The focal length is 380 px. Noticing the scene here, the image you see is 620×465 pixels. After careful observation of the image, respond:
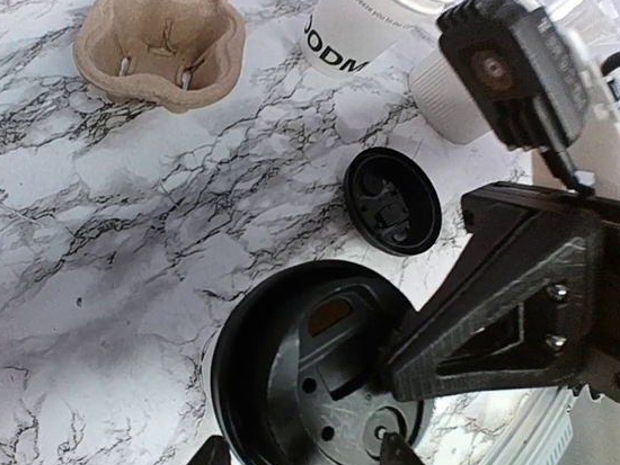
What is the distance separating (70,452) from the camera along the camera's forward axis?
0.156 metres

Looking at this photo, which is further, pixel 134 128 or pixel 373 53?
pixel 373 53

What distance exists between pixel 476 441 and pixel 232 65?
14.13 inches

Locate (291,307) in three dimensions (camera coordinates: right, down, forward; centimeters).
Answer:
(-0.6, 2.3, 11.4)

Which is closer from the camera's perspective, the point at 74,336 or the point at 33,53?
the point at 74,336

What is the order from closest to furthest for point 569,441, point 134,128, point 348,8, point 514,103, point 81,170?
point 514,103 → point 81,170 → point 134,128 → point 348,8 → point 569,441

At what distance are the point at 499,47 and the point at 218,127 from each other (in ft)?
0.667

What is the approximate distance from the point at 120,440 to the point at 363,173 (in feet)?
0.822

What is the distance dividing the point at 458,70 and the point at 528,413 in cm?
37.6

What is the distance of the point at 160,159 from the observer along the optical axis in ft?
0.757

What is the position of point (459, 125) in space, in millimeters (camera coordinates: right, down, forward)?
(151, -110, 358)

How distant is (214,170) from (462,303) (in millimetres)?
186

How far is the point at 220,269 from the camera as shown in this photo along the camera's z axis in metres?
0.229

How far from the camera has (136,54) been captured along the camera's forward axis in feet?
0.779

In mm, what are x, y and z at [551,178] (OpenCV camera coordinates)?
(101, -24, 137)

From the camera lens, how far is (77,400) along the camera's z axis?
16.8 cm

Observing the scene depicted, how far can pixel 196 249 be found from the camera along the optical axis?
0.742ft

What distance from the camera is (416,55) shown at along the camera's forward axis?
1.320 feet

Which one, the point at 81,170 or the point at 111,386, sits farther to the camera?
the point at 81,170

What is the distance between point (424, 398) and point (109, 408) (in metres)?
0.166

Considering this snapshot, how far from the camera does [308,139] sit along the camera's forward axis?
290 mm

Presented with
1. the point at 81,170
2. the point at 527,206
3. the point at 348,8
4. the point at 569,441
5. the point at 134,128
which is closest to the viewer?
the point at 527,206

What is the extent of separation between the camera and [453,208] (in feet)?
1.142
